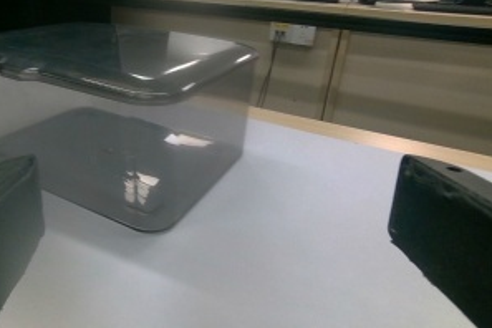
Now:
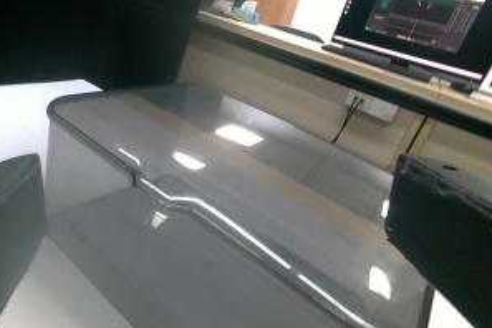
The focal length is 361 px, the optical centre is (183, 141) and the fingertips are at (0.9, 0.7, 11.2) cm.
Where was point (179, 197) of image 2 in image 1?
[29, 68]
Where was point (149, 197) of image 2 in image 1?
[13, 78]
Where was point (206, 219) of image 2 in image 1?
[48, 74]
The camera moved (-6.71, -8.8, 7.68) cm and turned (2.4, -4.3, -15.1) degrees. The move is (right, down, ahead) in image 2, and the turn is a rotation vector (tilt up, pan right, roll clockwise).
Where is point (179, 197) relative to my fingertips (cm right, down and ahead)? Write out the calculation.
In image 1: (29, 68)
Lens distortion: small
With the camera's turn undone = (29, 68) rotated by (-2.4, 4.3, 15.1) degrees = (82, 52)
Shift in y = 52 - 197 = -145 px
Pixels from centre = 52 - 141 = -89 px
Depth = (focal length × move down - pixels from centre × move ahead) / shift = (361 × (-8.8) - (-89) × 7.68) / (-145) = (-3176.8 - (-683.52)) / (-145) = -2493.28 / (-145) = 17.2 cm
Right of the camera = (x - centre x) × depth / focal length = (179 - 183) × 17.2 / 361 = -0.2 cm
Down from the camera = (y - centre y) × depth / focal length = (197 - 141) × 17.2 / 361 = 2.7 cm
From the fingertips = (right, down, depth) - fingertips = (-0.2, 2.7, 17.2) - (0.9, 0.7, 11.2) = (-1.1, 2.0, 6.0) cm
Would closing now pinch that exact spot? no
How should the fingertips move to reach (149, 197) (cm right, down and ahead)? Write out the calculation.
In image 1: (13, 78)
Lens distortion: small
With the camera's turn undone = (13, 78) rotated by (-2.4, 4.3, 15.1) degrees = (65, 58)
Shift in y = 58 - 197 = -139 px
Pixels from centre = 58 - 141 = -83 px
Depth = (focal length × move down - pixels from centre × move ahead) / shift = (361 × (-8.8) - (-83) × 7.68) / (-139) = (-3176.8 - (-637.44)) / (-139) = -2539.36 / (-139) = 18.3 cm
Right of the camera = (x - centre x) × depth / focal length = (149 - 183) × 18.3 / 361 = -1.7 cm
Down from the camera = (y - centre y) × depth / focal length = (197 - 141) × 18.3 / 361 = 2.8 cm
From the fingertips = (right, down, depth) - fingertips = (-1.7, 2.8, 18.3) - (0.9, 0.7, 11.2) = (-2.6, 2.1, 7.1) cm
Would closing now pinch that exact spot? no
